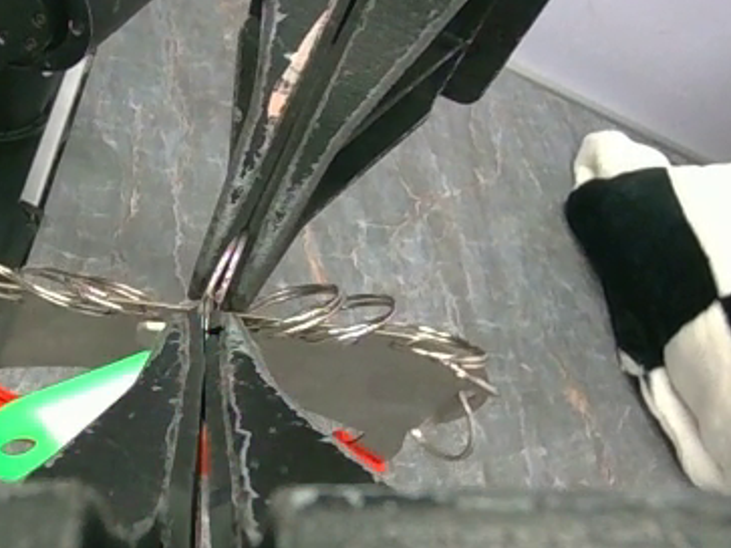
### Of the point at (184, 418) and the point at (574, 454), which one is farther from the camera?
The point at (574, 454)

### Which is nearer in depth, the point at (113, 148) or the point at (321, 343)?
The point at (321, 343)

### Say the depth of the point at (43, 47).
32.2 cm

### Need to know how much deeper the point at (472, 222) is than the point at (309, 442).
49.0 cm

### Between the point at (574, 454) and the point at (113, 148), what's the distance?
31.3 cm

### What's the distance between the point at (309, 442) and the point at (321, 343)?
7.9 cm

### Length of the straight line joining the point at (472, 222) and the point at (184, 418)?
49.5 cm

